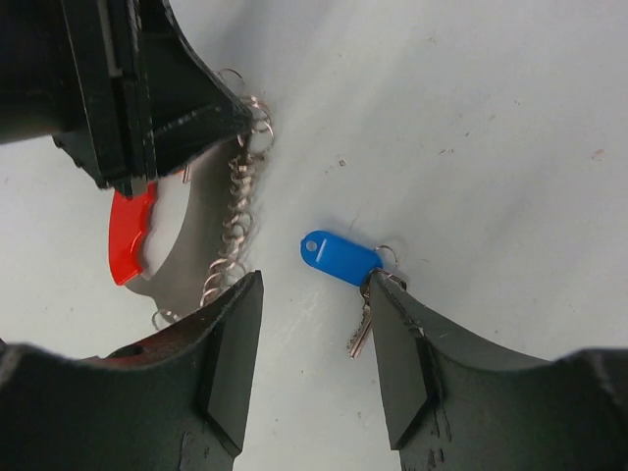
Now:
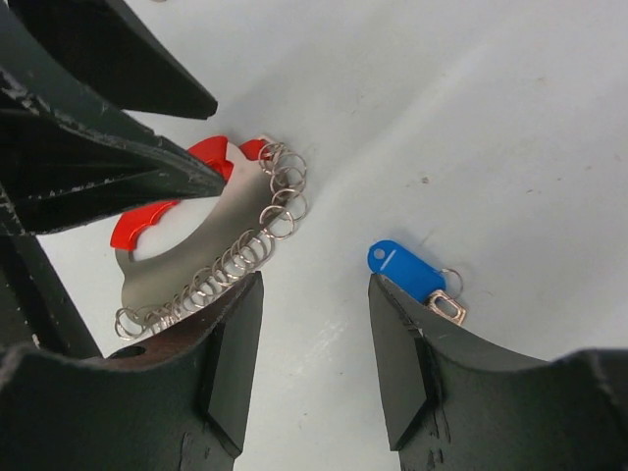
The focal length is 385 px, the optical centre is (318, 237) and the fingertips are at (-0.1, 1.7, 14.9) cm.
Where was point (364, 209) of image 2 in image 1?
[289, 204]
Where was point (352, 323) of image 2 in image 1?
[303, 322]
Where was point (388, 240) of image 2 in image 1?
[317, 231]
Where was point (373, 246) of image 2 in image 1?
[304, 240]
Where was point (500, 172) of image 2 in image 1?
[411, 139]
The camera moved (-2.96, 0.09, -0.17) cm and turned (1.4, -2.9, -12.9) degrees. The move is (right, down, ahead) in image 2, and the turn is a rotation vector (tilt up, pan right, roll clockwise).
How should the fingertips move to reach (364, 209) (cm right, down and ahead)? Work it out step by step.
Same point in image 1: (289, 204)
Lens distortion: small
Without the rotation = (289, 204) rotated by (-1.4, 2.9, 12.9) degrees = (315, 210)
Disparity in x = 315 - 364 = -49 px
Pixels from centre = 315 - 318 = -3 px
Depth = (focal length · move right - pixels from centre · move ahead) / disparity = (385 · (-2.96) - (-3) · (-0.17)) / (-49) = (-1139.6 - 0.51) / (-49) = -1140.11 / (-49) = 23.3 cm
Right of the camera = (x - centre x) · depth / focal length = (364 - 318) · 23.3 / 385 = 2.8 cm
Down from the camera = (y - centre y) · depth / focal length = (209 - 237) · 23.3 / 385 = -1.7 cm
From the fingertips = (right, down, depth) - fingertips = (2.8, -1.7, 23.3) - (-0.1, 1.7, 14.9) = (2.9, -3.4, 8.4) cm
If I closed now, would that point be between the fingertips? no
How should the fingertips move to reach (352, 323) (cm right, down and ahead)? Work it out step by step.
Same point in image 1: (303, 322)
Lens distortion: small
Without the rotation = (303, 322) rotated by (-1.4, 2.9, 12.9) degrees = (303, 328)
Disparity in x = 303 - 352 = -49 px
Pixels from centre = 303 - 318 = -15 px
Depth = (focal length · move right - pixels from centre · move ahead) / disparity = (385 · (-2.96) - (-15) · (-0.17)) / (-49) = (-1139.6 - 2.55) / (-49) = -1142.15 / (-49) = 23.3 cm
Right of the camera = (x - centre x) · depth / focal length = (352 - 318) · 23.3 / 385 = 2.1 cm
Down from the camera = (y - centre y) · depth / focal length = (323 - 237) · 23.3 / 385 = 5.2 cm
From the fingertips = (right, down, depth) - fingertips = (2.1, 5.2, 23.3) - (-0.1, 1.7, 14.9) = (2.2, 3.5, 8.4) cm
If I closed now, would that point be between the fingertips? no
